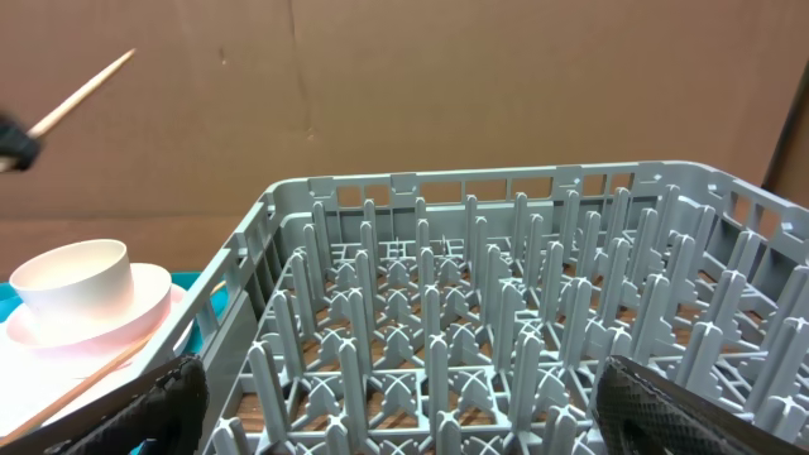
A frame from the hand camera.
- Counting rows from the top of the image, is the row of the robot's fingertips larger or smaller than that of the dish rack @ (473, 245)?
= larger
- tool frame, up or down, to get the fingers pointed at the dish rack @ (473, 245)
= down
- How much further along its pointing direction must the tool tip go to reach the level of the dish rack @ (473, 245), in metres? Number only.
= 0.311
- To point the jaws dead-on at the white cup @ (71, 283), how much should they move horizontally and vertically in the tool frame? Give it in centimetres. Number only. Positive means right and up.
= [-24.5, -9.3]
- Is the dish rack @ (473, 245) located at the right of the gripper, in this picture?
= yep
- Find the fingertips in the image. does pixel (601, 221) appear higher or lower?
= higher
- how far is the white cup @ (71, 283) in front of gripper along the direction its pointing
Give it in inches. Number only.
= 7.2
